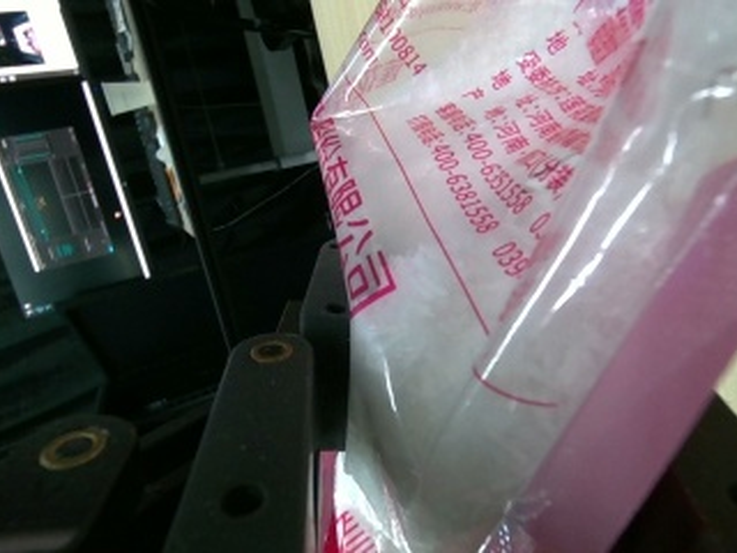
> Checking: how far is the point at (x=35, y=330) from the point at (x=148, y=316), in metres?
0.658 metres
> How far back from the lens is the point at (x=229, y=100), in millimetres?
1809 millimetres
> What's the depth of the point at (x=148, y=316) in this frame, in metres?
2.096 metres
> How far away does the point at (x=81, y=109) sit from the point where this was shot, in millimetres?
1666 millimetres
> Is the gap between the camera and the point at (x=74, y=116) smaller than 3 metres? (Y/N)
Y
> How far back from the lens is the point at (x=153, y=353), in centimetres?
217.6 centimetres
